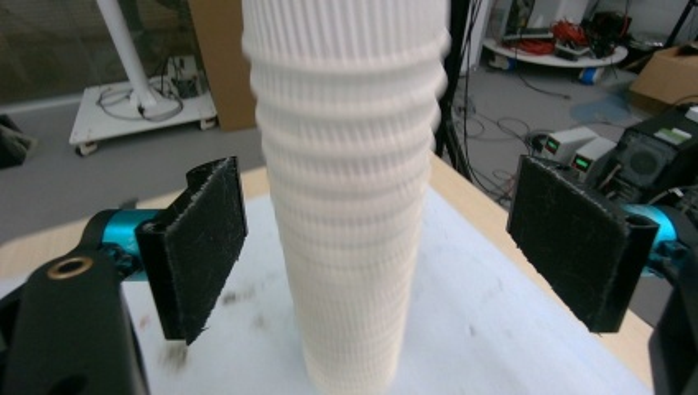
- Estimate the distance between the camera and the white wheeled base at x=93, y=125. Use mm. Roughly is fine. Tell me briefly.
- Somewhere near 1780 mm.
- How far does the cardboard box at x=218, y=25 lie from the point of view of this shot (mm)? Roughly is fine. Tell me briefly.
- 1570 mm or so.
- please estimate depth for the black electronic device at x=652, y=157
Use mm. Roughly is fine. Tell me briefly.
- Close to 1145 mm.
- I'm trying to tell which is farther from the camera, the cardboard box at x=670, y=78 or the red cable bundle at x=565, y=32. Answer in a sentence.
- The red cable bundle is the more distant one.
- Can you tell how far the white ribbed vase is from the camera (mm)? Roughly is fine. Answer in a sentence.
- It's about 116 mm away.
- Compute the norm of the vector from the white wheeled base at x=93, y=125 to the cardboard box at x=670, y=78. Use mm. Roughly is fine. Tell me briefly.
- Around 2965 mm.
